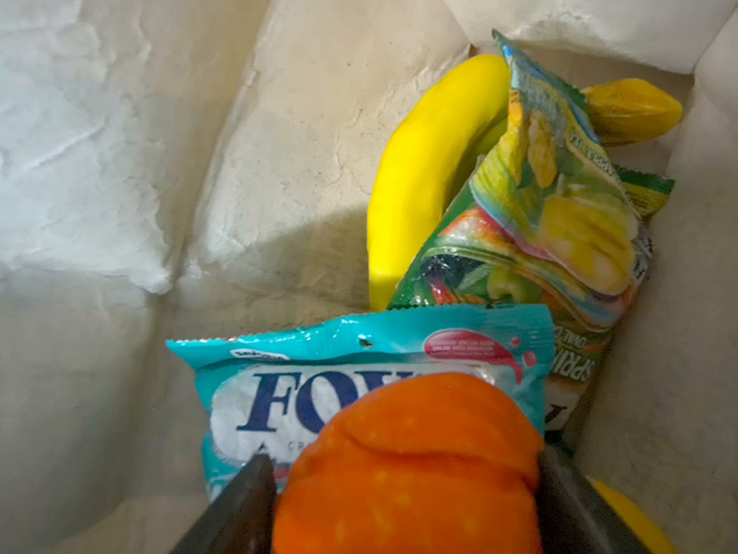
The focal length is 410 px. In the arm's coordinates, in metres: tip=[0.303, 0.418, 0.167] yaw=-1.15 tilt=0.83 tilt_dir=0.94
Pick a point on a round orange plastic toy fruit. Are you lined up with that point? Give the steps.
Round orange plastic toy fruit: pixel (406, 529)
Spot straight below the gripper: (399, 472)
Gap right in the image ≈ 0.013 m
Gap up in the image ≈ -0.001 m
Image right, in the arm's axes = (cos(yaw), sin(yaw)) = (cos(-1.15), sin(-1.15)) = (0.408, -0.913)
Image up, in the arm's axes = (-sin(yaw), cos(yaw)) = (0.913, 0.408)
Move = gap right · image right + gap up · image up = 0.013 · (0.408, -0.913) + (-0.001) · (0.913, 0.408) = (0.004, -0.012) m
New position = tip + move = (0.303, 0.418) + (0.004, -0.012) = (0.307, 0.406) m
Length of the move = √(0.004² + (-0.012)²) = 0.013 m
Lined up (within 0.02 m)? 0.013 < 0.02, so yes
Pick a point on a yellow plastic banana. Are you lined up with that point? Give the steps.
Yellow plastic banana: pixel (424, 159)
Spot straight below the gripper: (399, 472)
Gap right in the image ≈ -0.017 m (measured parallel to the ground, though from here the point appears right of the landing spot)
Gap up in the image ≈ 0.097 m
Image right, in the arm's axes = (cos(yaw), sin(yaw)) = (cos(-1.15), sin(-1.15)) = (0.408, -0.913)
Image up, in the arm's axes = (-sin(yaw), cos(yaw)) = (0.913, 0.408)
Move = gap right · image right + gap up · image up = -0.017 · (0.408, -0.913) + 0.097 · (0.913, 0.408) = (0.082, 0.055) m
New position = tip + move = (0.303, 0.418) + (0.082, 0.055) = (0.385, 0.473) m
Length of the move = √(0.082² + 0.055²) = 0.099 m
Lined up (within 0.02 m)? 0.099 ≥ 0.02, so no
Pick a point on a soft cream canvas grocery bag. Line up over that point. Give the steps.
Soft cream canvas grocery bag: pixel (29, 84)
Spot straight below the gripper: (399, 472)
Gap right in the image ≈ -0.069 m
Gap up in the image ≈ 0.084 m
Image right, in the arm's axes = (cos(yaw), sin(yaw)) = (cos(-1.15), sin(-1.15)) = (0.408, -0.913)
Image up, in the arm's axes = (-sin(yaw), cos(yaw)) = (0.913, 0.408)
Move = gap right · image right + gap up · image up = -0.069 · (0.408, -0.913) + 0.084 · (0.913, 0.408) = (0.049, 0.097) m
New position = tip + move = (0.303, 0.418) + (0.049, 0.097) = (0.352, 0.515) m
Length of the move = √(0.049² + 0.097²) = 0.109 m
Lined up to begin with (within 0.02 m)? 0.109 ≥ 0.02, so no
